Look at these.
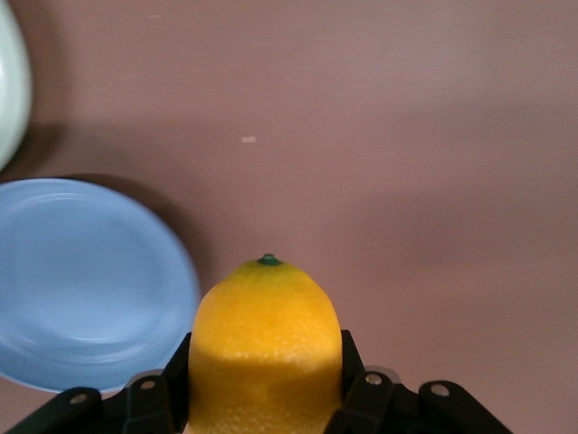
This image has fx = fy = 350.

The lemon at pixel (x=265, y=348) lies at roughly 12 cm from the camera.
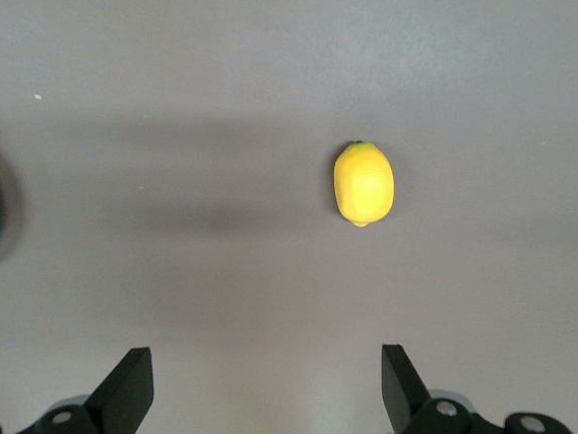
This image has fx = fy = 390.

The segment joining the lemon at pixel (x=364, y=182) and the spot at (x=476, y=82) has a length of 17 cm.
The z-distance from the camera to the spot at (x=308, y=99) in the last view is 42 cm.
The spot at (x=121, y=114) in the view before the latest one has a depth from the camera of 27 cm.
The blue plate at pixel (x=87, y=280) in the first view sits 30 cm from the camera.
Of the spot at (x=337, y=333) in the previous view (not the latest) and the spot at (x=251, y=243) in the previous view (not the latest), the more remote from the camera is the spot at (x=251, y=243) in the previous view (not the latest).
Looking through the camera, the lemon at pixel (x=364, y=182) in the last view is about 38 cm away.
